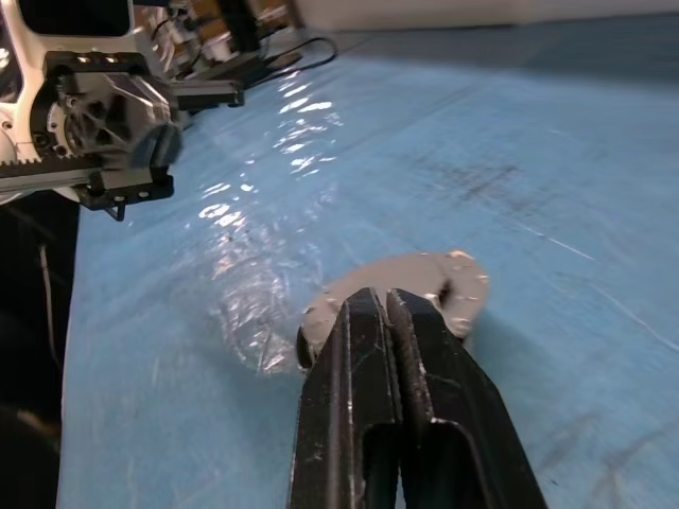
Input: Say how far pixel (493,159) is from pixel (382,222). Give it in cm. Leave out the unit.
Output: 12
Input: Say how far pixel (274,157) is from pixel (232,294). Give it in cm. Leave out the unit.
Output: 25
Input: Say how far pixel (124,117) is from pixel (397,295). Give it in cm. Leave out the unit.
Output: 12
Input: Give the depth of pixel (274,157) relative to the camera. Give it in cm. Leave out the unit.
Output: 54
